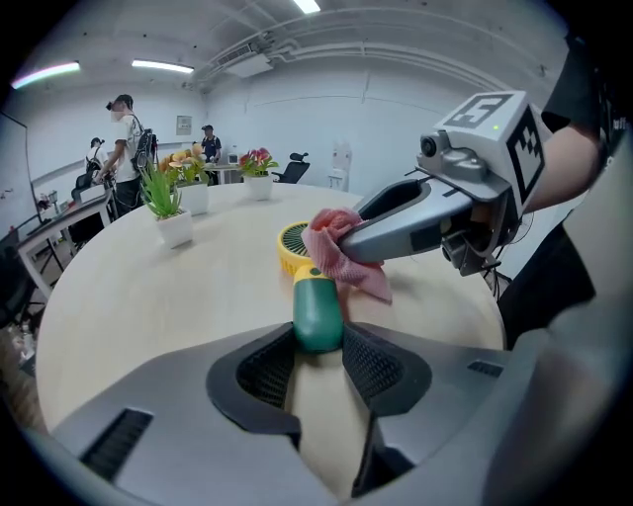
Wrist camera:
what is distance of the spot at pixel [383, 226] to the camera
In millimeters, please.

103 mm

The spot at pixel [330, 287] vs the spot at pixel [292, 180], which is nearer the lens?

The spot at pixel [330, 287]

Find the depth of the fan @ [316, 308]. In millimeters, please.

109 mm

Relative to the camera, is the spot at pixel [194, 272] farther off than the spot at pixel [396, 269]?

Nope

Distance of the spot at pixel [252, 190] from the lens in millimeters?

406 mm

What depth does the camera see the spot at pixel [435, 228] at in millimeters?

87 mm

